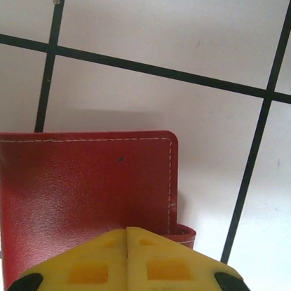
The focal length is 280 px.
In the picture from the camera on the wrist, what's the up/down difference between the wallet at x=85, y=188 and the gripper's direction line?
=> 0.6 centimeters up
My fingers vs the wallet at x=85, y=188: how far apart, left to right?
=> 1.6 centimeters to the left
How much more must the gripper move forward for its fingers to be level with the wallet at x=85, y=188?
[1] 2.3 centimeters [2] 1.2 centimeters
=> [1] 2.3 centimeters
